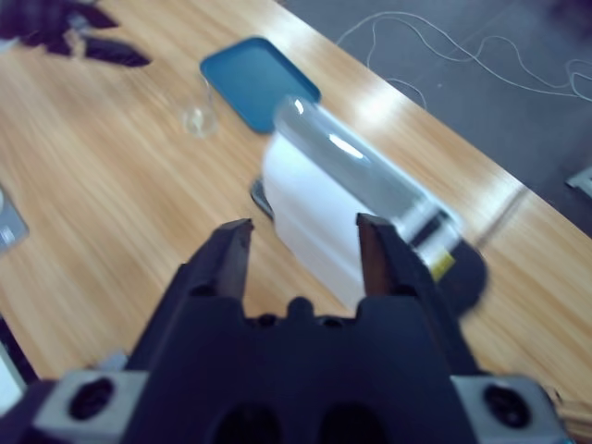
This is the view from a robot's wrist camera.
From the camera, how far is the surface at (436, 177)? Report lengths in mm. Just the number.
518
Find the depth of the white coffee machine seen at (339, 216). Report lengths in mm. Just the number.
260
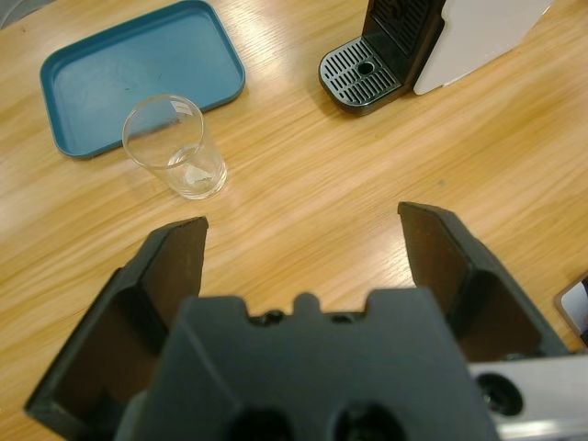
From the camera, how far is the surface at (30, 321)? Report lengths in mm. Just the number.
280
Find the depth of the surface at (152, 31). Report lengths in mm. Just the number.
357
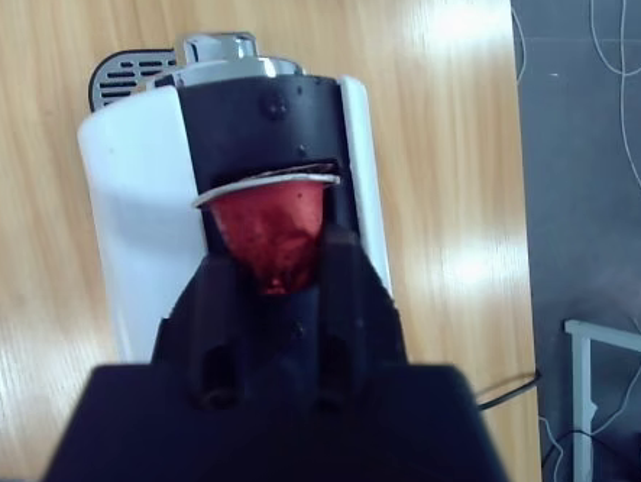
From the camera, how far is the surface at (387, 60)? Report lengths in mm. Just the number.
396
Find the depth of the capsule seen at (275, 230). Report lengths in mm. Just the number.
102
